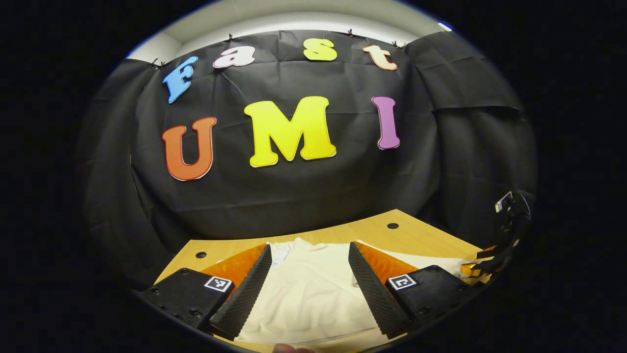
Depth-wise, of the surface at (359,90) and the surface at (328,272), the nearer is the surface at (328,272).
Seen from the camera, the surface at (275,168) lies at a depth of 22.4in.
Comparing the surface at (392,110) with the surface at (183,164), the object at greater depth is the surface at (392,110).
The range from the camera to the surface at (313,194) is 24.2in.
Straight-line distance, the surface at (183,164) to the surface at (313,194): 23.0in.
